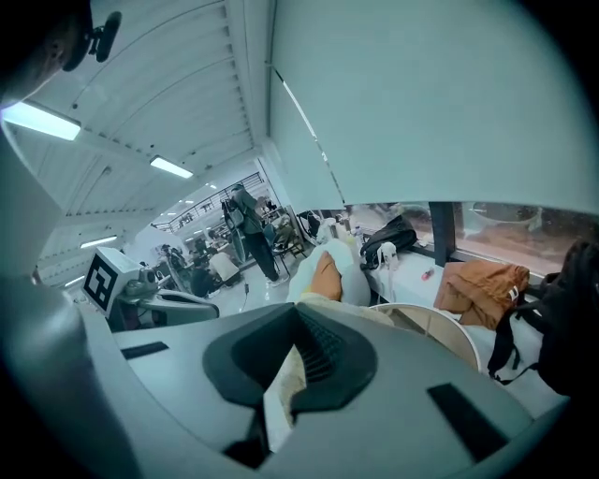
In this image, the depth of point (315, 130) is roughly 43.2 in.
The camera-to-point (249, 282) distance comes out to 104.3 in.
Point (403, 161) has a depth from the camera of 21.2 in.
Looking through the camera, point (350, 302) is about 32.7 in away.
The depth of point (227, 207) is 69.7 in.
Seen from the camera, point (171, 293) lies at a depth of 6.6 in.
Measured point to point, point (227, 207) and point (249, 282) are 61.8 in apart.
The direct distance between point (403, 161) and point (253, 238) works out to 70.0 in.
